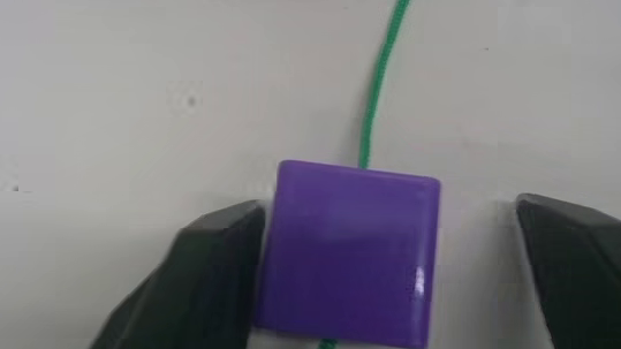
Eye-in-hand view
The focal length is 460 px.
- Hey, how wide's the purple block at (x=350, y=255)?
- 3.1 cm
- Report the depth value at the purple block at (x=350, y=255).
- 8.2 cm
